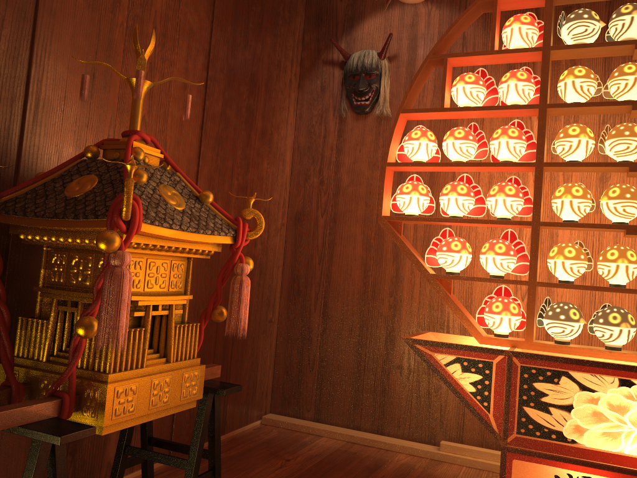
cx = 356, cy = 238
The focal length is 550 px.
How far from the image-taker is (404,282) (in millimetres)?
2835

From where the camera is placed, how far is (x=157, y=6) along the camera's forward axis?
2.10 meters

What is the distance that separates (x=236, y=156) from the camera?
263cm

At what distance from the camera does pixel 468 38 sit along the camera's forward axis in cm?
282

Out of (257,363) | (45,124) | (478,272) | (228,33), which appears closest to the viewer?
(45,124)

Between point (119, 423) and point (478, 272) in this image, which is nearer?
point (119, 423)

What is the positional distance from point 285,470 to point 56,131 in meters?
1.56

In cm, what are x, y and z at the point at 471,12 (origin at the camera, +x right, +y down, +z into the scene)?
(46, -91, 220)

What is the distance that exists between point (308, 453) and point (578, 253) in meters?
1.49

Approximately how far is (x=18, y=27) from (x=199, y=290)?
121cm

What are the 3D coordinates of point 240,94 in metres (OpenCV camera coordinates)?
(-0.56, -0.69, 2.64)

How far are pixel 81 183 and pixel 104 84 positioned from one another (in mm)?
593

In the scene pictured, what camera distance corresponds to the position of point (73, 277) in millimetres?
1471

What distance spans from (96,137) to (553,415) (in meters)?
1.80

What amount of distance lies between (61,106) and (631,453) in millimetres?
2099

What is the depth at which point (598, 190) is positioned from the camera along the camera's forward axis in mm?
2530

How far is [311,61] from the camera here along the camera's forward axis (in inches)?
124

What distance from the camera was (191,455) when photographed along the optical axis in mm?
1719

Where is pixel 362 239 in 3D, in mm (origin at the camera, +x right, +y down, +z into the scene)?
(29, 2, 2939)

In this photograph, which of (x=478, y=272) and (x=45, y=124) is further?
(x=478, y=272)

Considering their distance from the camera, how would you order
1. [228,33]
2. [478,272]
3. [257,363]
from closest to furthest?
[228,33] < [478,272] < [257,363]

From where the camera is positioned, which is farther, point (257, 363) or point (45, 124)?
point (257, 363)

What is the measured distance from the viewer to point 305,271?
3.05m
